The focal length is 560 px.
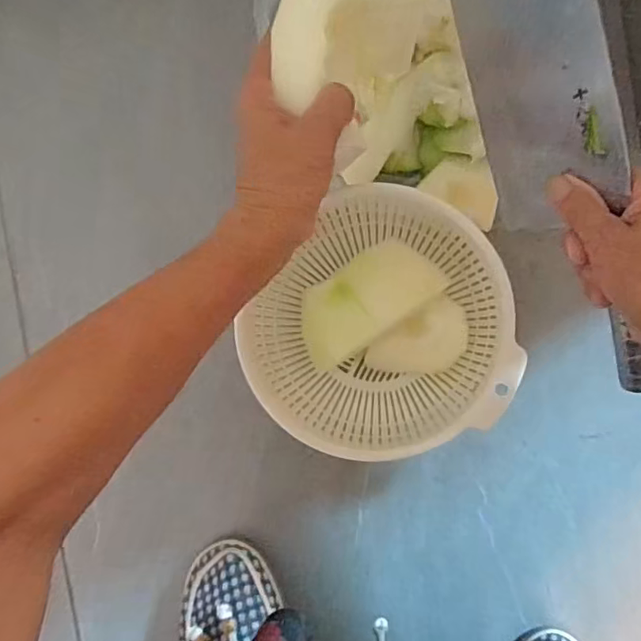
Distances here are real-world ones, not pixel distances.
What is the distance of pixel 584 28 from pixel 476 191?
0.574 ft

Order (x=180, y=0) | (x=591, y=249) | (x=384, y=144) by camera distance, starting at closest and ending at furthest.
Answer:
(x=591, y=249)
(x=384, y=144)
(x=180, y=0)

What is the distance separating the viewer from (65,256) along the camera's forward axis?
55.8cm

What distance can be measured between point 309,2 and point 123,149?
0.279 m

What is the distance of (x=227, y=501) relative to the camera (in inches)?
20.25

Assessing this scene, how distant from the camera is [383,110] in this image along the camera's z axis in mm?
481

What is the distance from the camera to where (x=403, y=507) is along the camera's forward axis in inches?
19.78

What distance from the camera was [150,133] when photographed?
0.568 metres

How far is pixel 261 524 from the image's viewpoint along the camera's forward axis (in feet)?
1.674

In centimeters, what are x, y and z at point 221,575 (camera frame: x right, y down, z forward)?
(-8.3, 22.1, 48.4)

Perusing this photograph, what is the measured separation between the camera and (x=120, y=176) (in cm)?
56.8

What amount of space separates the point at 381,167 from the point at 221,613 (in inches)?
15.85

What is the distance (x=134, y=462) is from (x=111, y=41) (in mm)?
384

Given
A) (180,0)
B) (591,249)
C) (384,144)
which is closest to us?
(591,249)

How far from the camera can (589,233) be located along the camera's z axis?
317 mm

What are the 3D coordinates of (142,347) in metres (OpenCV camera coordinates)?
(-0.090, 0.015, 0.300)

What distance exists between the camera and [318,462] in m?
0.509

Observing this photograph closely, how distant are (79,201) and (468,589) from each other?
0.512 m

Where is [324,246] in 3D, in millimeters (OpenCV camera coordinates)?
(6, -64, 511)

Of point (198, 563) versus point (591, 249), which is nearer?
point (591, 249)

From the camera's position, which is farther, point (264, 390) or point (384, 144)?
point (384, 144)

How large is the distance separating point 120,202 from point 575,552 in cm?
54.1
